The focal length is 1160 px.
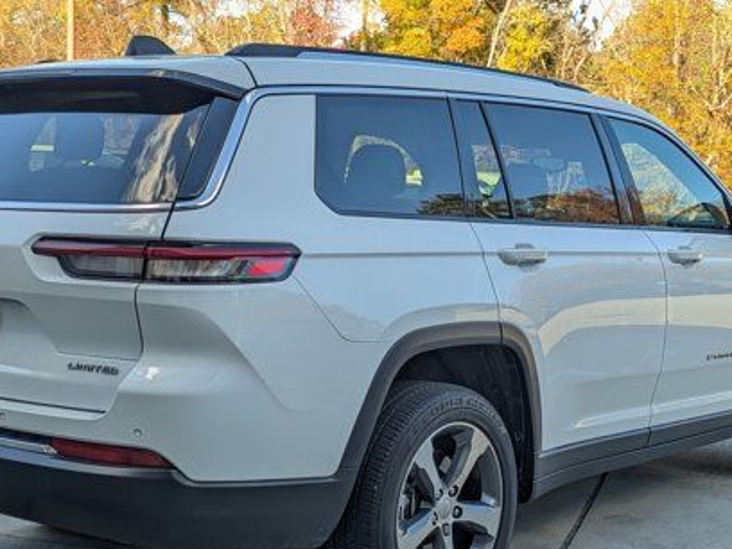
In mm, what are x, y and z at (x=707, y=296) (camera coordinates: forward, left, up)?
(4976, -1457, -97)

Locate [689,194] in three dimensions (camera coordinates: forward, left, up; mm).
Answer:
(5140, -1422, 350)

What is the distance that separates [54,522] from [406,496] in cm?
111

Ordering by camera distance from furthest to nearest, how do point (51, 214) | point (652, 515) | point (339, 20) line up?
point (339, 20) > point (652, 515) > point (51, 214)

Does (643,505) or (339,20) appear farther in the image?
(339,20)

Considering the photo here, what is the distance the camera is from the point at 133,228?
308 centimetres

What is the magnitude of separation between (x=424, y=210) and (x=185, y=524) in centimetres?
128

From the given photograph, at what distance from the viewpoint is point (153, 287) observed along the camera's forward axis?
3020 millimetres

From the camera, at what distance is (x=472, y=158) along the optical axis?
4.03m

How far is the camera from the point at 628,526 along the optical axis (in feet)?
16.3

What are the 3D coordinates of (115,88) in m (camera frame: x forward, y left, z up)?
(3.40, 0.73, 0.54)

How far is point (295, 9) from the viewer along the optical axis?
2779 centimetres

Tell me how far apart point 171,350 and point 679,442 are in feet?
8.82

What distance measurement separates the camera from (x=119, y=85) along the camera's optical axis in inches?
133

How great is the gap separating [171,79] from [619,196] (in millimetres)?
2115

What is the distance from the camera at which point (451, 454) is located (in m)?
3.84

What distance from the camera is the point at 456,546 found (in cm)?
394

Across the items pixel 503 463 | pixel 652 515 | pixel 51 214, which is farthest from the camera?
pixel 652 515

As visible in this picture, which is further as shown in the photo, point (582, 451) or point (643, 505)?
point (643, 505)

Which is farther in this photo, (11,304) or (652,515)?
(652,515)

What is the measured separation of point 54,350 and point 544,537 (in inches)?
94.9

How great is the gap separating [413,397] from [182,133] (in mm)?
1082

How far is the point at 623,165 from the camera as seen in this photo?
4783 millimetres
